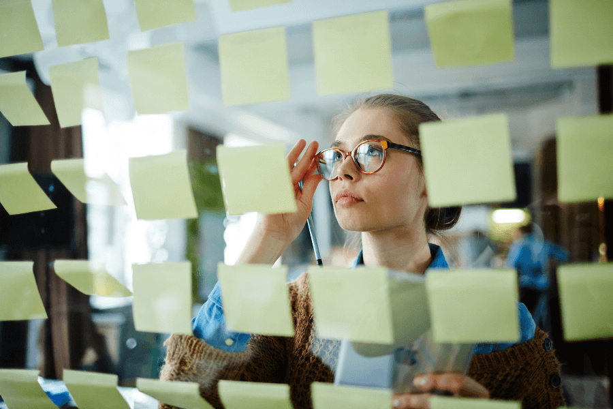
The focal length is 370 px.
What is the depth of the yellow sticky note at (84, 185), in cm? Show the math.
Opposite edges: (53, 160), (122, 205)
Real span ≈ 12.2 cm
Apparent span = √((122 − 53)² + (205 − 160)²) = 82 px
Depth = focal length × real span / apparent span = 370 × 12.2 / 82 = 55.0 cm
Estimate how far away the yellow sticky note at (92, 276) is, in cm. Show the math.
Opposite edges: (53, 262), (131, 294)
Real span ≈ 12.6 cm
Apparent span = √((131 − 53)² + (294 − 262)²) = 84 px
Depth = focal length × real span / apparent span = 370 × 12.6 / 84 = 55.5 cm
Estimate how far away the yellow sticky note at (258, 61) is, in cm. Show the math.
Opposite edges: (250, 31), (257, 102)
Real span ≈ 8.3 cm
Apparent span = √((257 − 250)² + (102 − 31)²) = 71 px
Depth = focal length × real span / apparent span = 370 × 8.3 / 71 = 43.3 cm
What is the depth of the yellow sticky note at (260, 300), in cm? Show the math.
Opposite edges: (221, 300), (289, 300)
Real span ≈ 8.0 cm
Apparent span = 289 − 221 = 68 px
Depth = focal length × real span / apparent span = 370 × 8.0 / 68 = 43.5 cm
